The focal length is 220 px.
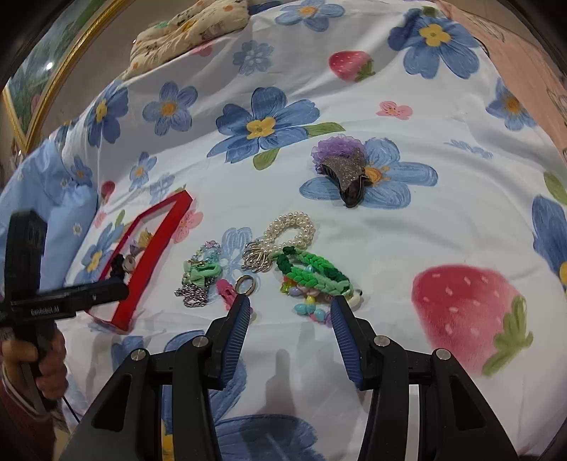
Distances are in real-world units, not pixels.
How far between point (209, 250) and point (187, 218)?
0.126m

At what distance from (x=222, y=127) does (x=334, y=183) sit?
405 millimetres

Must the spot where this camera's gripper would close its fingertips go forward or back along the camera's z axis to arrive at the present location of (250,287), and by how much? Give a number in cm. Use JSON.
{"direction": "forward", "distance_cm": 8.5}

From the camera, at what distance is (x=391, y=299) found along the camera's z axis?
0.150 metres

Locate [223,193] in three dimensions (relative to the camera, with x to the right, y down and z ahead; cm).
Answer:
(-11.1, -8.5, 35.6)

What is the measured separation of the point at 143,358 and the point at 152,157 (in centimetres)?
69.1

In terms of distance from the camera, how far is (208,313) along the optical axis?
0.697ft

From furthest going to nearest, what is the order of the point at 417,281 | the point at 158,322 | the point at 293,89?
1. the point at 293,89
2. the point at 158,322
3. the point at 417,281

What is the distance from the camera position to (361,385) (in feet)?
0.198

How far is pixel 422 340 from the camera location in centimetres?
11.8

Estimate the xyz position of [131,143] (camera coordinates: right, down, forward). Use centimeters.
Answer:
(-50.8, -32.3, 51.7)

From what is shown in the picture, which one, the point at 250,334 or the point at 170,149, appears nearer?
the point at 250,334

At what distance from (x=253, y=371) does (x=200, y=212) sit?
0.929 ft

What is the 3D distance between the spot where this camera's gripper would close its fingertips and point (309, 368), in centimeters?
5.3

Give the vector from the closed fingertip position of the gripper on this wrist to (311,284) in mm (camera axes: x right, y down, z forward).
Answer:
(18, -4, 42)

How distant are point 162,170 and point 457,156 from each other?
0.691m

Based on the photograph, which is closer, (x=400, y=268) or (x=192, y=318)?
(x=400, y=268)

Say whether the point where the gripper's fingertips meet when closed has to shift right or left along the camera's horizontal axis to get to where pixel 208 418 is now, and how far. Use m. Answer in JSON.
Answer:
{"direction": "left", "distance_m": 0.023}

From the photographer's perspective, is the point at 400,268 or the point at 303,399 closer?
the point at 303,399

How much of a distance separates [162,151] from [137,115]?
0.509ft

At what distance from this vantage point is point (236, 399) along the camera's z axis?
0.130 meters

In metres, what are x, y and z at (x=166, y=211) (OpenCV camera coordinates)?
(-0.271, -0.070, 0.430)

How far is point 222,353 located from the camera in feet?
0.236

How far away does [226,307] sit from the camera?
0.207 m

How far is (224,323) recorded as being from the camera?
89mm

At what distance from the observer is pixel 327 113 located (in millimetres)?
418

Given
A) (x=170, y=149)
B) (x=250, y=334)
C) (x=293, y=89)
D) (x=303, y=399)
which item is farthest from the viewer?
(x=170, y=149)
